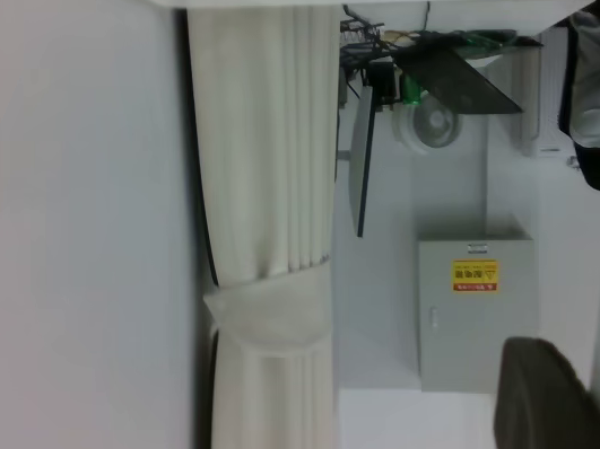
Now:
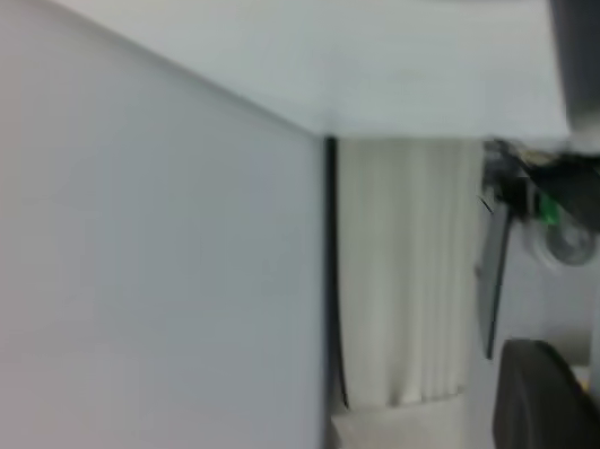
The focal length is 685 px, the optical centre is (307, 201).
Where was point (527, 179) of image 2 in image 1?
[393, 65]
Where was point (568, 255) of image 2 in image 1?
[433, 138]
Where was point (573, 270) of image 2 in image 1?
[437, 152]
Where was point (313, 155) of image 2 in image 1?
[160, 27]
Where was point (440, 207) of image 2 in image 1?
[297, 80]
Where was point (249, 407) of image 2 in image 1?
[108, 287]
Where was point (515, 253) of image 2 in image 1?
[384, 137]
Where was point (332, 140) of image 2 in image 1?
[182, 12]
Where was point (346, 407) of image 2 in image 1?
[216, 285]
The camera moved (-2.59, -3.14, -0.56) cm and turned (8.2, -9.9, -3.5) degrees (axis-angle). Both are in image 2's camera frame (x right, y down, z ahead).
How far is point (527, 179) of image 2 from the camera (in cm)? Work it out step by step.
Match in image 1: (393, 65)
Lens distortion: small
With the camera's turn undone = (393, 65) rotated by (-8.2, 9.9, 3.5) degrees = (520, 171)
Disparity in y = 171 - 179 = -8 px, too small to triangulate
Estimated depth ≈ 215.2 cm
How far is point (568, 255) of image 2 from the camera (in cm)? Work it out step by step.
Match in image 1: (433, 138)
Lens distortion: small
With the camera's turn undone = (433, 138) rotated by (-8.2, 9.9, 3.5) degrees = (561, 248)
Disparity in x = 561 - 568 = -7 px, too small to triangulate
Estimated depth ≈ 301.1 cm
